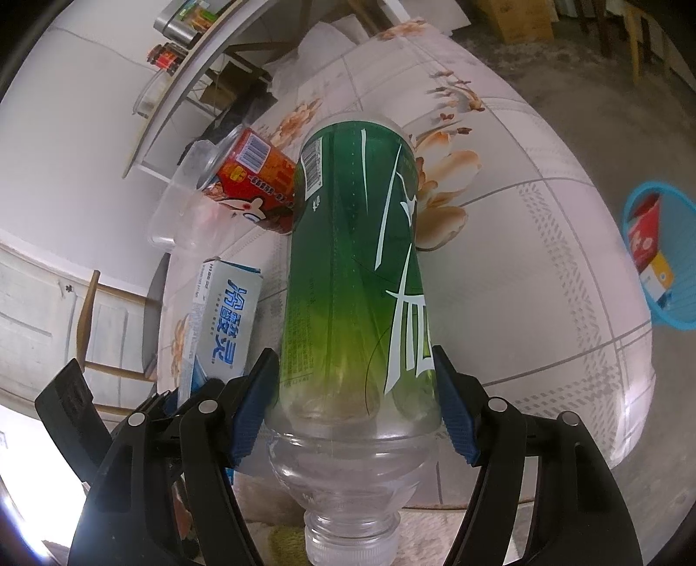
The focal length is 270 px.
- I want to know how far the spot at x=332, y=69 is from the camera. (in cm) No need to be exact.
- 32 cm.
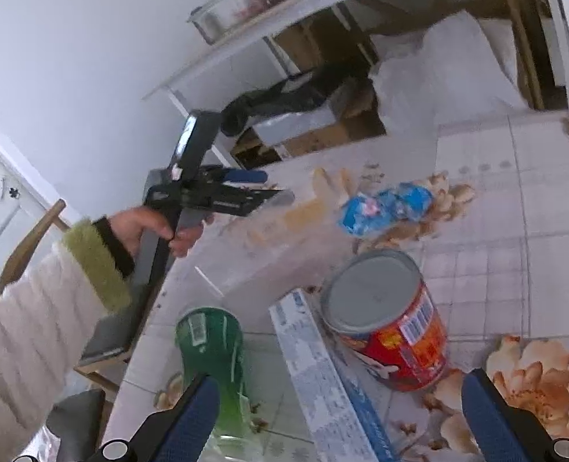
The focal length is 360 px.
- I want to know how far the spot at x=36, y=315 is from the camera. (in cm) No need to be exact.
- 30 cm.
